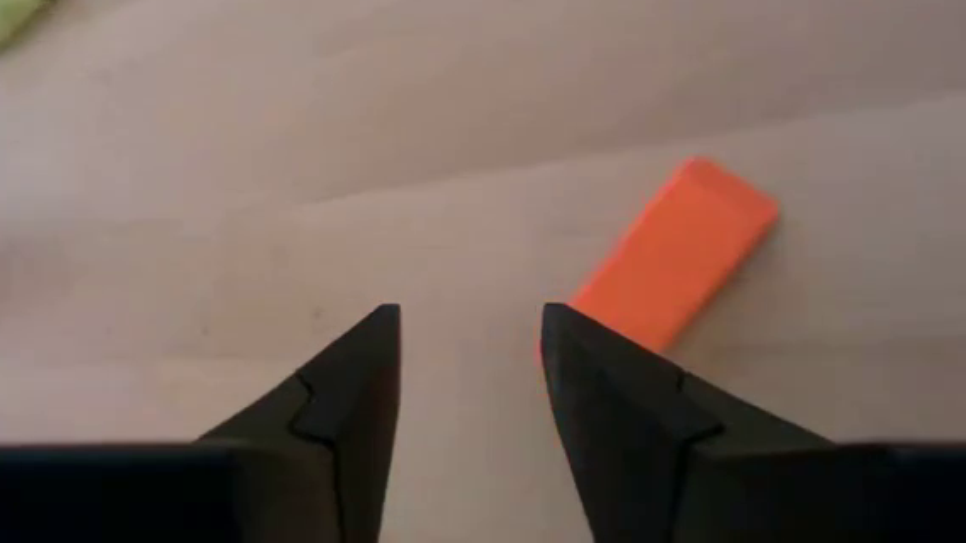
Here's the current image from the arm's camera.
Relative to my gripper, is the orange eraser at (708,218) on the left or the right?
right
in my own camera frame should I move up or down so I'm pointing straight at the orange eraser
up
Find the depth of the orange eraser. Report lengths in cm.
11
